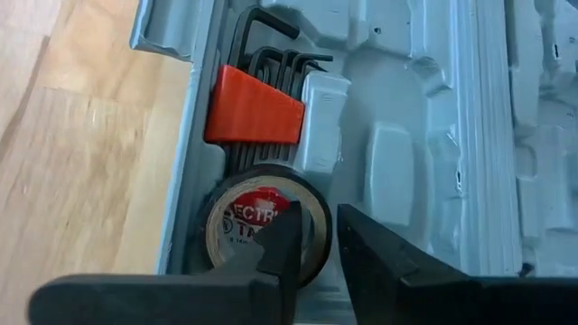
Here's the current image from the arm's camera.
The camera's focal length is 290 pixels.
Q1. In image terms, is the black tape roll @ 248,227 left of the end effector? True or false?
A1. True.

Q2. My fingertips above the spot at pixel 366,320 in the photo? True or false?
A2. True.

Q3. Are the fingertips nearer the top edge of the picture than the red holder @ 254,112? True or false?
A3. False.

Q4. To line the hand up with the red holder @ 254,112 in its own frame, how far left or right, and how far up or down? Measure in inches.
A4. 0.9 left; 1.5 up

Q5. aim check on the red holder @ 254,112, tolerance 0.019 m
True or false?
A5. False.

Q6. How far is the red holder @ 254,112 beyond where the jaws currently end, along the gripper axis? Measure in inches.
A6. 0.2

